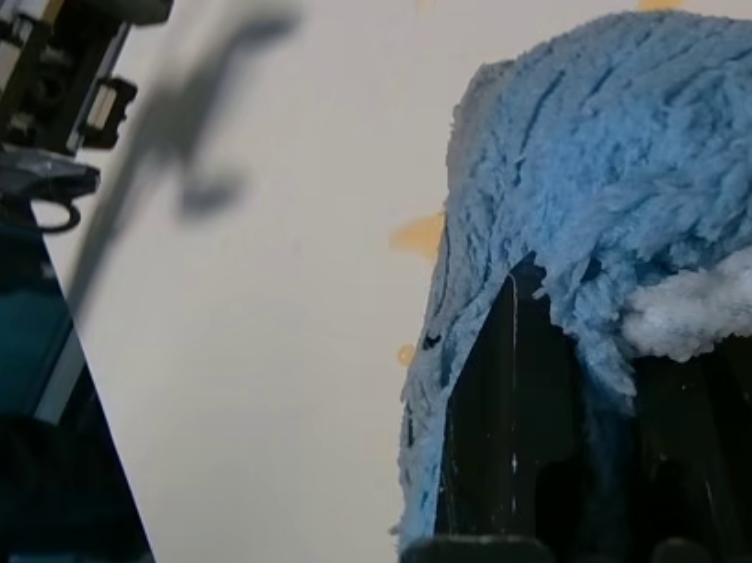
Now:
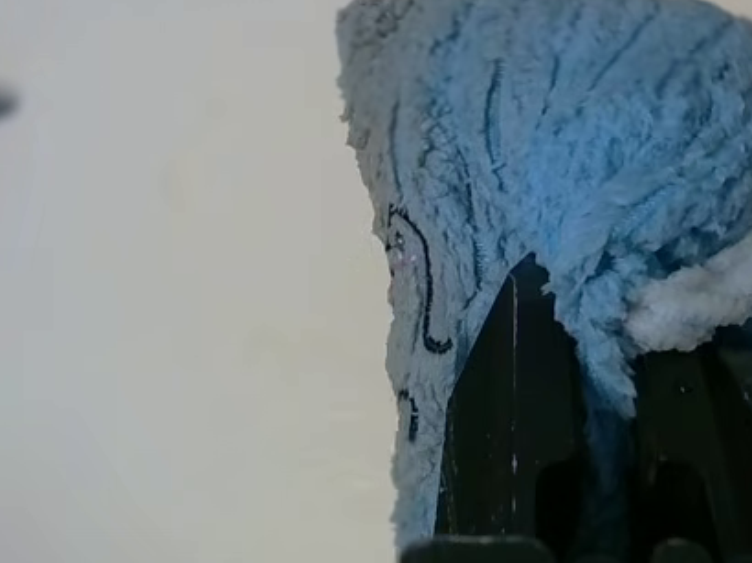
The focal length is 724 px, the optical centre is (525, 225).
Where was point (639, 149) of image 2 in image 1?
moved
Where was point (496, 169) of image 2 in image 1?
moved
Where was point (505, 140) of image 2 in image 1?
moved
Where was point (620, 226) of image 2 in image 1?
moved
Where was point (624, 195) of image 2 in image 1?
moved
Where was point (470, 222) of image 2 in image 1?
moved
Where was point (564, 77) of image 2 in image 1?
moved
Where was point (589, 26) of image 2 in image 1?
moved
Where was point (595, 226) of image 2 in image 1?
moved
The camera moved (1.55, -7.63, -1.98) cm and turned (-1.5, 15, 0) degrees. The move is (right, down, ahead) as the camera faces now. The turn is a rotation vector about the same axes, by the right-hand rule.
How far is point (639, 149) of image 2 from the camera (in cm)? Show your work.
Match in image 1: it moved, so can't triangulate
Depth ≈ 10.4 cm
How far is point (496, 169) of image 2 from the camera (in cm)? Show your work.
Match in image 1: it moved, so can't triangulate
Depth ≈ 11.5 cm
